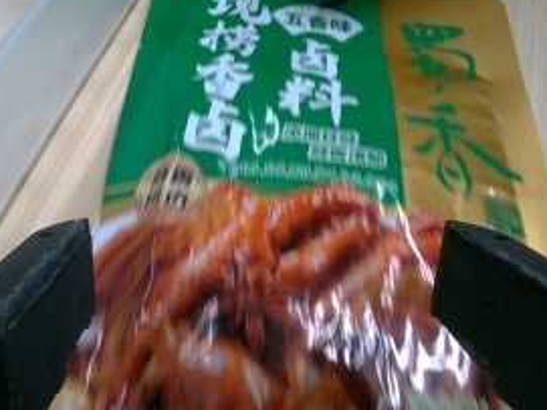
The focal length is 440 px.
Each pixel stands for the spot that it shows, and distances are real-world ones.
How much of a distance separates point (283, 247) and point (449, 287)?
5.4 cm

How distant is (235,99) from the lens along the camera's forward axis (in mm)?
164

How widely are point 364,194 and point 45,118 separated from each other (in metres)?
0.113

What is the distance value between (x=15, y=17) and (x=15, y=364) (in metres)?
0.181

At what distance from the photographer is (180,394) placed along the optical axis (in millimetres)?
112

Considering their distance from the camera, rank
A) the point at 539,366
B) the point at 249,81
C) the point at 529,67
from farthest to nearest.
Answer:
the point at 529,67, the point at 249,81, the point at 539,366

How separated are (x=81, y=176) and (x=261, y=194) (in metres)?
0.066

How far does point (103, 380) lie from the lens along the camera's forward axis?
0.111 metres

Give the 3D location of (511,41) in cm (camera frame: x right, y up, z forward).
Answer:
(10.7, 7.4, 21.3)

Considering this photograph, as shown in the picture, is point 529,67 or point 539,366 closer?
point 539,366

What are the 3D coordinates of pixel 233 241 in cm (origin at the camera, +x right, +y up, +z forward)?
(-1.3, -1.1, 13.4)

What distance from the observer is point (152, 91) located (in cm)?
16.4

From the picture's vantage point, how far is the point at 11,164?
0.443ft

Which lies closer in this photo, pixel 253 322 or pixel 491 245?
pixel 491 245

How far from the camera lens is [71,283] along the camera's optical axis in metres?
0.078

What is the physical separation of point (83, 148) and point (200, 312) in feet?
0.263

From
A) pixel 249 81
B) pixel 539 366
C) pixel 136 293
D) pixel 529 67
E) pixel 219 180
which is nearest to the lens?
pixel 539 366

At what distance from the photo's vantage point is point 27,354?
6.3cm

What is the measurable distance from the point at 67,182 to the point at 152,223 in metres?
0.041

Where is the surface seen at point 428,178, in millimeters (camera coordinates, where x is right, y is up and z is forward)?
(54, 9, 161)

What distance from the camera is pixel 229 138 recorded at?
0.155 meters

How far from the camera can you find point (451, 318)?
3.64 inches

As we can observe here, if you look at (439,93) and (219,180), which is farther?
(439,93)
